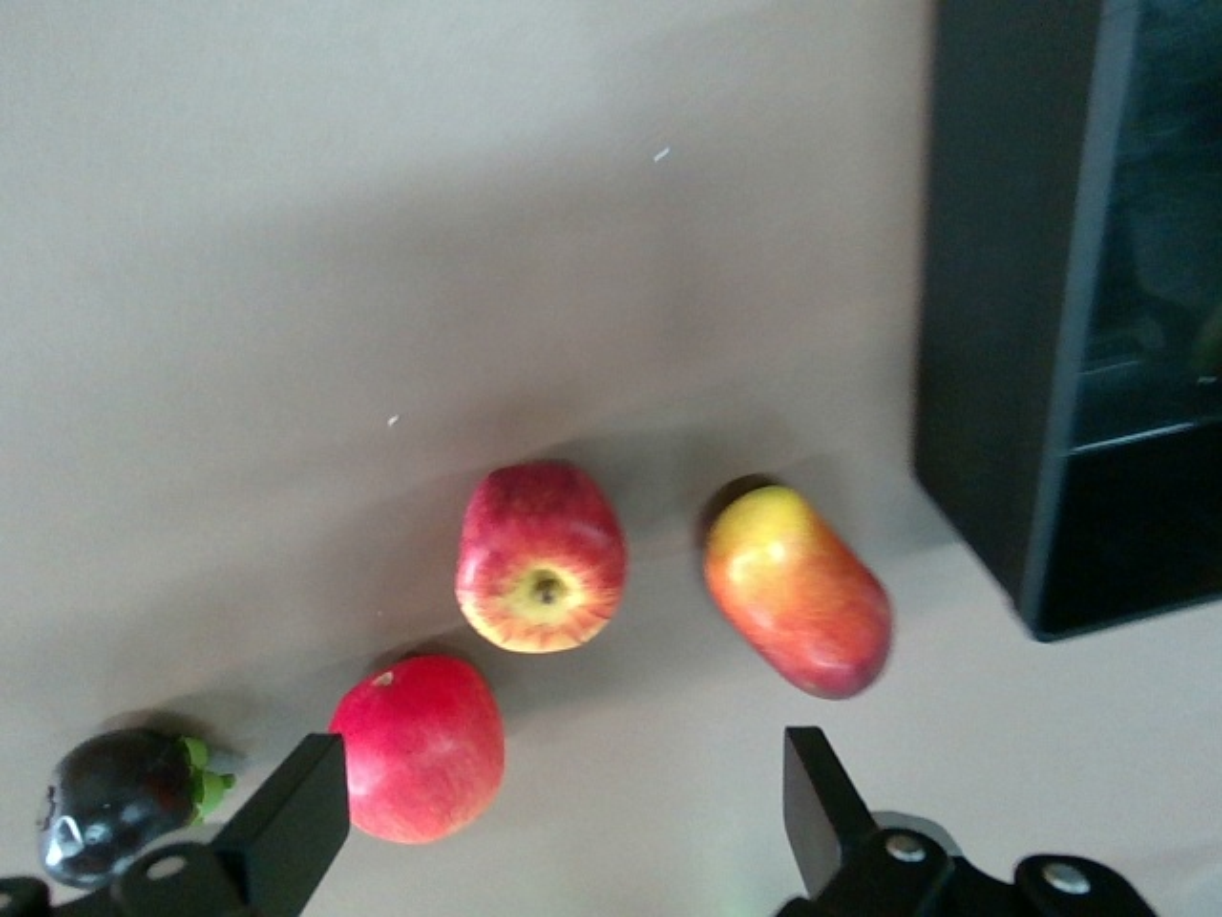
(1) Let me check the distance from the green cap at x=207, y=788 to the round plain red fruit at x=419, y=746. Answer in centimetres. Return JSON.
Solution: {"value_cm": 12.1}
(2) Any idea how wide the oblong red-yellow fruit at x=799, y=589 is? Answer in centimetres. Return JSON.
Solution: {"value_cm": 5.9}
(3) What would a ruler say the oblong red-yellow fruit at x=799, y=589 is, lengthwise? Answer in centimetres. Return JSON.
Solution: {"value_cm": 10.0}
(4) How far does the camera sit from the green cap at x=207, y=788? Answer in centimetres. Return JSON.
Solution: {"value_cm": 33.9}
